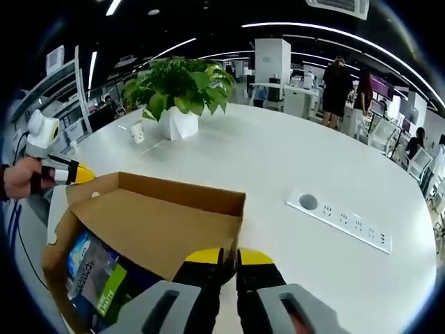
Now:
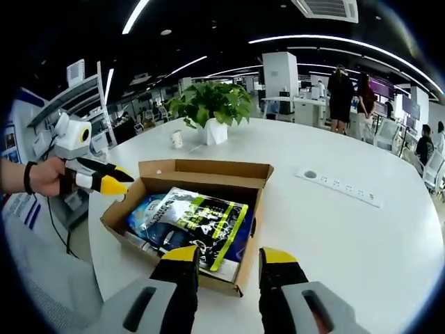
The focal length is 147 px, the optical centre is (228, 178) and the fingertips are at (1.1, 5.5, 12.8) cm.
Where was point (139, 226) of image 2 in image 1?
[76, 274]
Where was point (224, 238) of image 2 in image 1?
out of view
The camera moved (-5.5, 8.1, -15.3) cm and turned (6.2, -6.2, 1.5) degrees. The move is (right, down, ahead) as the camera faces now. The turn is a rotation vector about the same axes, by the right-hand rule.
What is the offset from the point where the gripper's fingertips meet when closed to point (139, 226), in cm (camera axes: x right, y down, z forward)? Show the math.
In image 1: (76, 274)
Lens distortion: too large to triangulate
Depth ≈ 26.1 cm
Right of the camera ≈ -19.0 cm
Down from the camera ≈ 10.2 cm
From the fingertips = (right, down, depth) − fingertips = (-19.0, 10.2, 26.1) − (1.1, 5.5, 12.8) = (-20.1, 4.7, 13.3) cm
Would closing now pinch that exact spot? no
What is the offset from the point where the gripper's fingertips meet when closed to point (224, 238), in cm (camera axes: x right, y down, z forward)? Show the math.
In image 1: out of view, so can't triangulate
Depth ≈ 18.6 cm
Right of the camera ≈ -0.4 cm
Down from the camera ≈ 8.0 cm
From the fingertips = (right, down, depth) − fingertips = (-0.4, 8.0, 18.6) − (1.1, 5.5, 12.8) = (-1.5, 2.5, 5.8) cm
Would closing now pinch that exact spot? no
